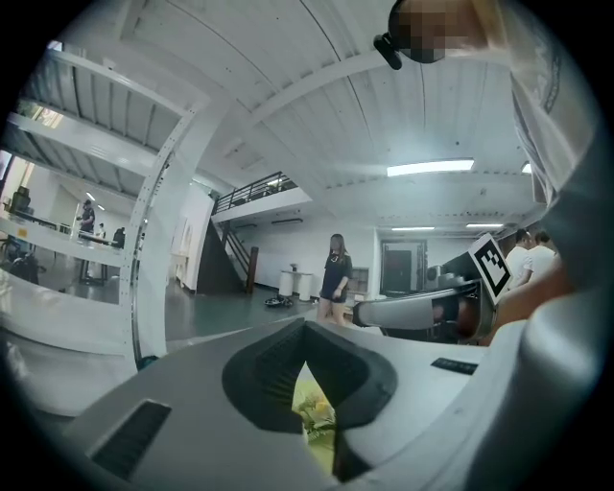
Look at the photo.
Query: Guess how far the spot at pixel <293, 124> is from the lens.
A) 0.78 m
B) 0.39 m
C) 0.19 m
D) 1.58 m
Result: D) 1.58 m
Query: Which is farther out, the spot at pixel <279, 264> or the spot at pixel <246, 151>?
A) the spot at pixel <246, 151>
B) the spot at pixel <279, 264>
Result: A) the spot at pixel <246, 151>
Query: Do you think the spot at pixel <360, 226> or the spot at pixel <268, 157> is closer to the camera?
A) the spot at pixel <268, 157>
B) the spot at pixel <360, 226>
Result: A) the spot at pixel <268, 157>
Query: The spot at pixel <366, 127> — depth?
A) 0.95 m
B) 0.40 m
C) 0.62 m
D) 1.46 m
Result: D) 1.46 m
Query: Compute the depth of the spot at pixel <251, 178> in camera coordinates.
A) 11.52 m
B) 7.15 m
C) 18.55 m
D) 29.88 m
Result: B) 7.15 m
